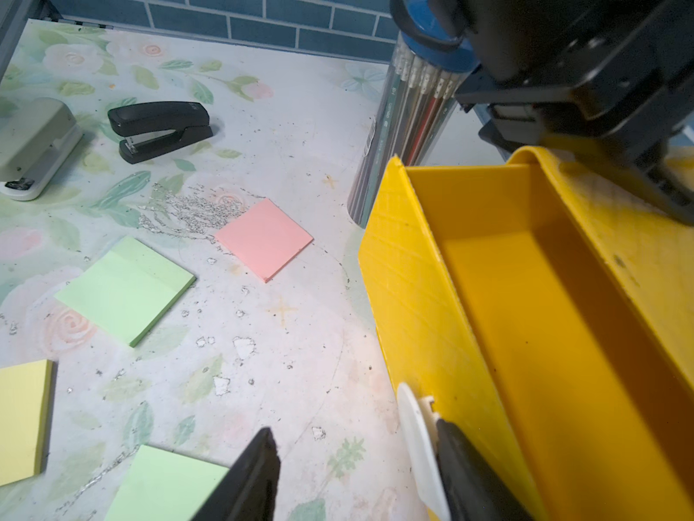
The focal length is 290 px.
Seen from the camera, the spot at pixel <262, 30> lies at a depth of 567mm.
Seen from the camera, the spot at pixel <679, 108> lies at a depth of 98mm.
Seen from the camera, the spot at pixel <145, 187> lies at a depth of 339mm.
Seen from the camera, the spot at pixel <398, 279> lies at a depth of 146mm.
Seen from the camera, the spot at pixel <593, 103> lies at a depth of 97mm.
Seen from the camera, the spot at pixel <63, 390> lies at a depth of 232mm.
